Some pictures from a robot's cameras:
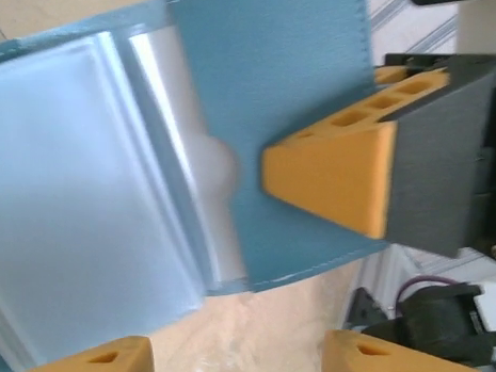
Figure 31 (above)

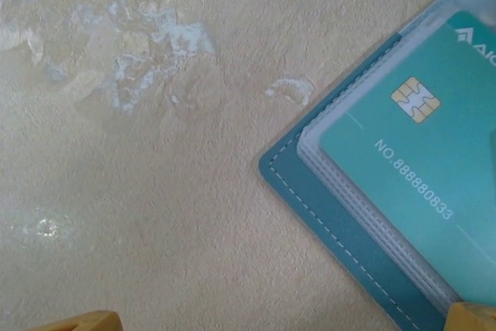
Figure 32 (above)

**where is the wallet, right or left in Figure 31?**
left

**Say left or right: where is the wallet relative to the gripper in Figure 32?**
right

